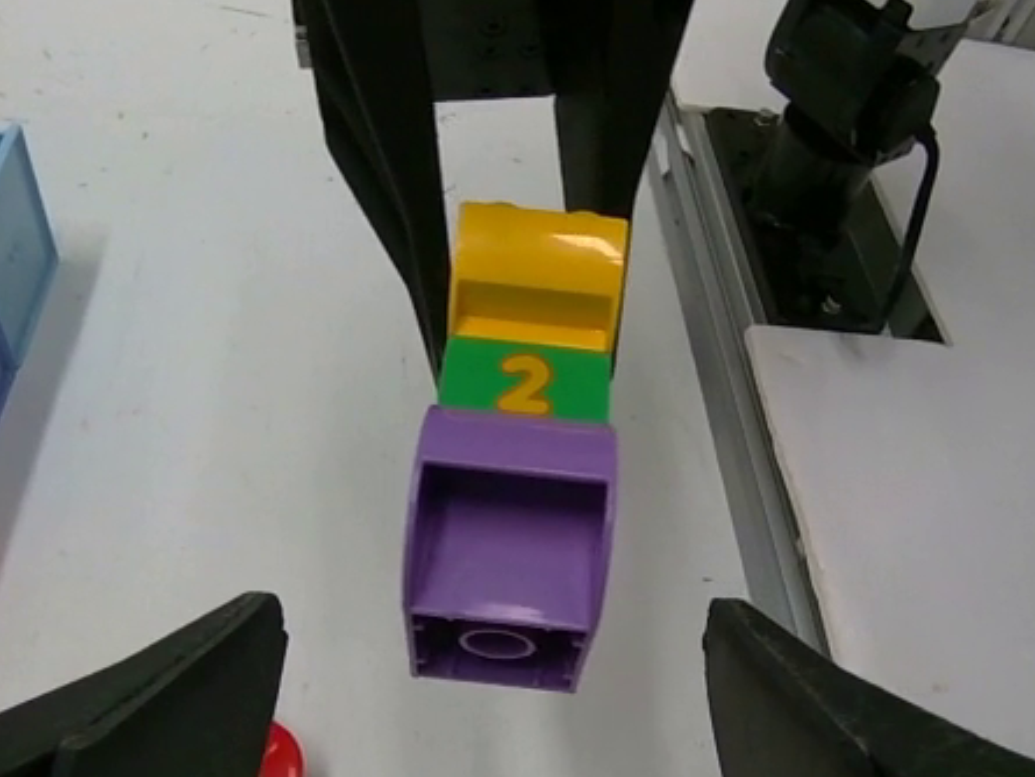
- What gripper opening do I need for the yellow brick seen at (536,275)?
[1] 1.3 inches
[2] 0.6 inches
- [1] 1.3 inches
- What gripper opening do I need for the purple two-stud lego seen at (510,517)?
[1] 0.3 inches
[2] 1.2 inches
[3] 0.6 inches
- [2] 1.2 inches
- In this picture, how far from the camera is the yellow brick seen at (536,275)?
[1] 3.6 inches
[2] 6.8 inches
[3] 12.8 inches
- [2] 6.8 inches
